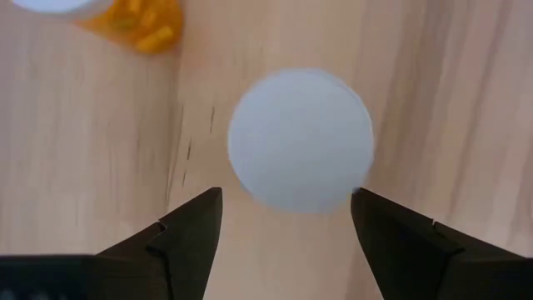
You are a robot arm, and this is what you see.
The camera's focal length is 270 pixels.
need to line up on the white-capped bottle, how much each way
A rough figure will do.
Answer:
The move is 0 millimeters right and 31 millimeters up.
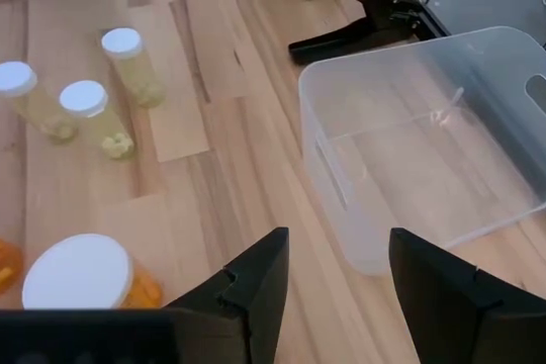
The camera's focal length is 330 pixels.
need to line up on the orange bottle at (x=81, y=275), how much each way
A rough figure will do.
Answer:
The move is 121 millimeters left and 39 millimeters down.
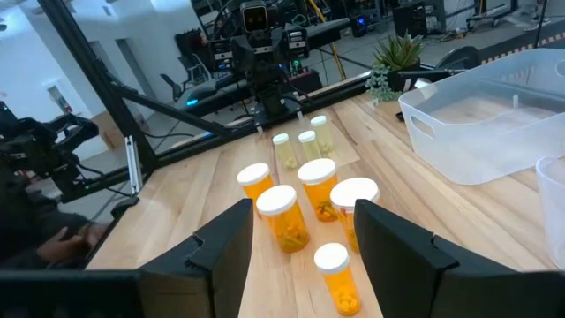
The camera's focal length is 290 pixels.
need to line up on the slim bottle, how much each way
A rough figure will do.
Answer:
The move is 31 millimeters right and 102 millimeters down.
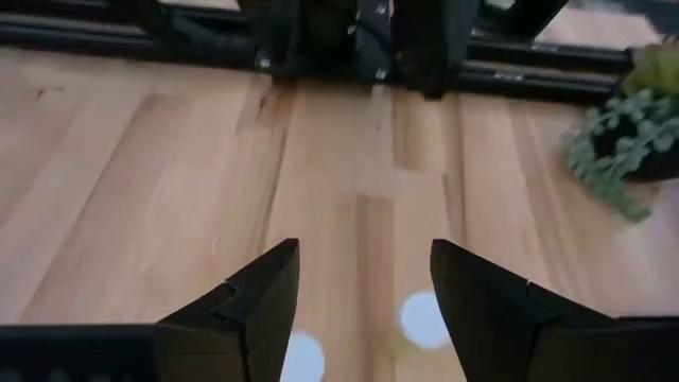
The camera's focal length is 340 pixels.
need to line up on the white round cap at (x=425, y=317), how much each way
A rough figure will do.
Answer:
The move is 31 millimeters right and 58 millimeters down.
